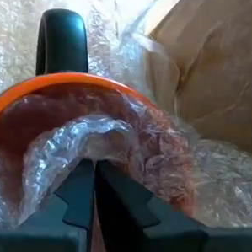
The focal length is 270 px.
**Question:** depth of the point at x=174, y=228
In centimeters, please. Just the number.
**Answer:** 6

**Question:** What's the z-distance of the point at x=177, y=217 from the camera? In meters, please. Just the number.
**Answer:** 0.07

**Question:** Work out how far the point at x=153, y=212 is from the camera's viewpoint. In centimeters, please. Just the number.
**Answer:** 7

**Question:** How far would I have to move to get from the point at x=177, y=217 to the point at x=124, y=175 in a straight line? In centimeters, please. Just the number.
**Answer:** 3

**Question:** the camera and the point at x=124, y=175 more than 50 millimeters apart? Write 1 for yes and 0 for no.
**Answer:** 1

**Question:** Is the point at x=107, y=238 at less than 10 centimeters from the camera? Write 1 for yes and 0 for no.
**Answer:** 1

